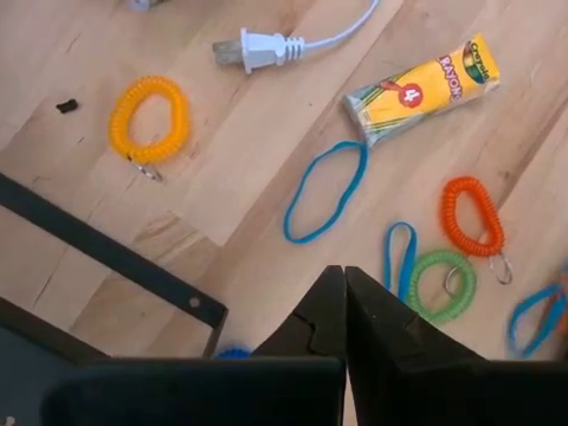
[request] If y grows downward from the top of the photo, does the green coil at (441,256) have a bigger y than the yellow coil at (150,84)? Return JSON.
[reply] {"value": "yes"}
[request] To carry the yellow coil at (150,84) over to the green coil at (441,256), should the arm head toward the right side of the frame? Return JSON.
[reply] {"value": "yes"}
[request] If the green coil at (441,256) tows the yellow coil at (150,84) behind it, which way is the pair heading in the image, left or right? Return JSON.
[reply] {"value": "right"}
